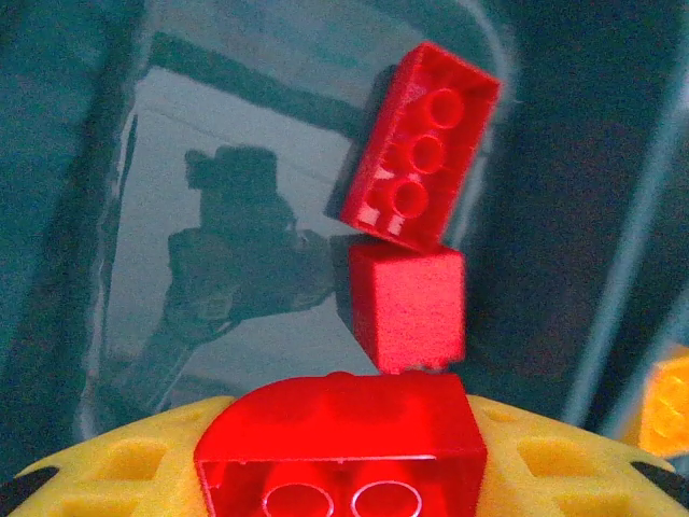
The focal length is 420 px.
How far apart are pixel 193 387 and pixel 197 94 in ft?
0.350

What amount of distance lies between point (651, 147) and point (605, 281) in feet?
0.126

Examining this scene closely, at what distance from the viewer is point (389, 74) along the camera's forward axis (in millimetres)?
154

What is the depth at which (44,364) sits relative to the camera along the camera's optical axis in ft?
0.421

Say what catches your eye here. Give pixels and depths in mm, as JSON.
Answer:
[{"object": "red brick", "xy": [339, 442], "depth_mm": 67}]

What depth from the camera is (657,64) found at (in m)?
0.114

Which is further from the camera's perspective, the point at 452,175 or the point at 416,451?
the point at 452,175

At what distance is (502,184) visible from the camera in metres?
0.164

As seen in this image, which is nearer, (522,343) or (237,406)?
(237,406)

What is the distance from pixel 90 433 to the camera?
0.153m

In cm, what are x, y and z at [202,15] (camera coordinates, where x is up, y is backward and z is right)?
(7.9, -13.6, -4.4)

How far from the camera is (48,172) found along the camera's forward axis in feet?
0.356

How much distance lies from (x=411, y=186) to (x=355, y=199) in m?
0.019

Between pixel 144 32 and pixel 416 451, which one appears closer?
pixel 416 451

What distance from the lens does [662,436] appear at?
0.627 ft

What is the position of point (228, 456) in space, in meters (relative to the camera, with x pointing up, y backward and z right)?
(-0.030, -0.065, -0.017)

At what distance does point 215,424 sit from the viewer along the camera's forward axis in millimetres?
72

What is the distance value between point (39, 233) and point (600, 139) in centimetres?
16.3
